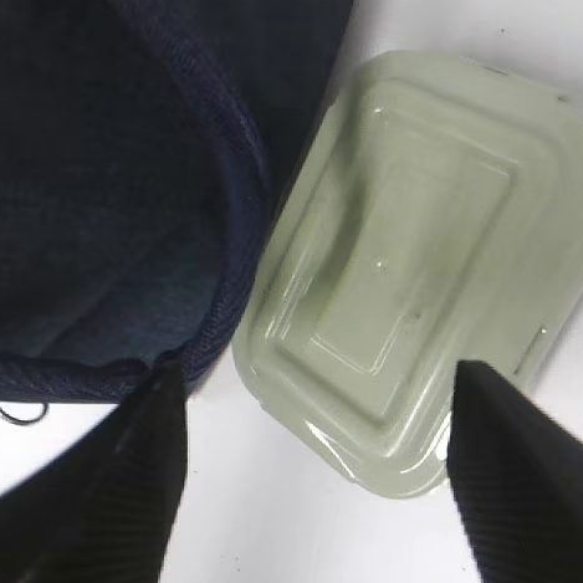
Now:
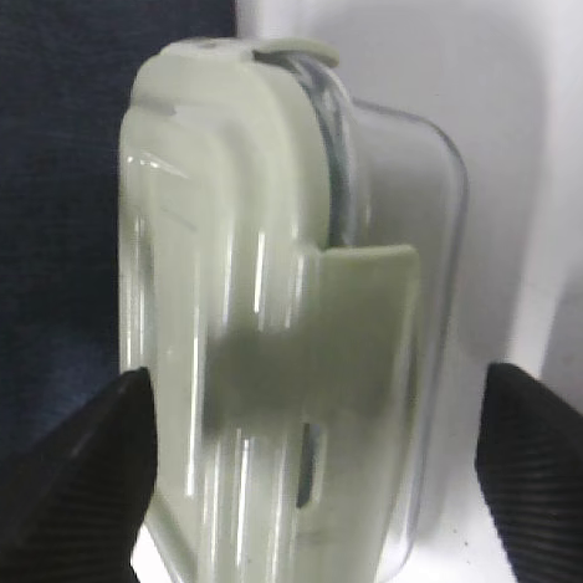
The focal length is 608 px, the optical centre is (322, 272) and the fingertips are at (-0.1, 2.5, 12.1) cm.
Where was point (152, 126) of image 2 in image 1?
[436, 106]
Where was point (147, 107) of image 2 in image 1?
[426, 91]
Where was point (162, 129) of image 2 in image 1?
[453, 115]
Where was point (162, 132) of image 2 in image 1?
[453, 116]
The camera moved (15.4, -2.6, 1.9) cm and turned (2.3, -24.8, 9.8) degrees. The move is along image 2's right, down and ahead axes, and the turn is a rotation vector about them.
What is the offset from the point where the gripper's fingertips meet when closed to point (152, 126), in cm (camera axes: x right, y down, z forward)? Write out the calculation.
Match in image 1: (436, 106)
Lens distortion: small
Without the rotation = (436, 106) rotated by (-2.3, 24.8, -9.8) degrees = (712, 58)
Shift in x = 712 - 152 = 560 px
Pixels from centre = 712 - 322 = 390 px
Depth = (focal length * move right - pixels from centre * move ahead) / shift = (608 * 15.4 - 390 * 1.9) / 560 = (9363.2 - 741) / 560 = 8622.2 / 560 = 15.4 cm
Right of the camera = (x - centre x) * depth / focal length = (152 - 322) * 15.4 / 608 = -4.3 cm
Down from the camera = (y - centre y) * depth / focal length = (126 - 272) * 15.4 / 608 = -3.7 cm
From the fingertips = (right, down, depth) - fingertips = (-4.3, -3.7, 15.4) - (-0.1, 2.5, 12.1) = (-4.2, -6.2, 3.3) cm
Would closing now pinch that exact spot? no
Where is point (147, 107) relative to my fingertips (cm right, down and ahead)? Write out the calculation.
Match in image 1: (426, 91)
Lens distortion: small
Without the rotation = (426, 91) rotated by (-2.3, 24.8, -9.8) degrees = (695, 45)
Shift in x = 695 - 147 = 548 px
Pixels from centre = 695 - 322 = 373 px
Depth = (focal length * move right - pixels from centre * move ahead) / shift = (608 * 15.4 - 373 * 1.9) / 548 = (9363.2 - 708.7) / 548 = 8654.5 / 548 = 15.8 cm
Right of the camera = (x - centre x) * depth / focal length = (147 - 322) * 15.8 / 608 = -4.5 cm
Down from the camera = (y - centre y) * depth / focal length = (107 - 272) * 15.8 / 608 = -4.3 cm
From the fingertips = (right, down, depth) - fingertips = (-4.5, -4.3, 15.8) - (-0.1, 2.5, 12.1) = (-4.4, -6.8, 3.7) cm
Would closing now pinch that exact spot? no
